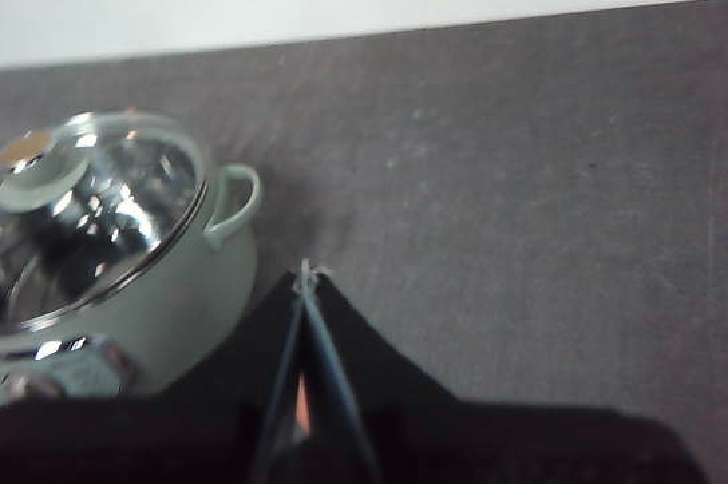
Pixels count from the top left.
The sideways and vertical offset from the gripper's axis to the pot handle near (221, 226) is 6.3 cm left and 12.2 cm down.
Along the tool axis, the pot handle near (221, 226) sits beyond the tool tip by 27.0 cm.
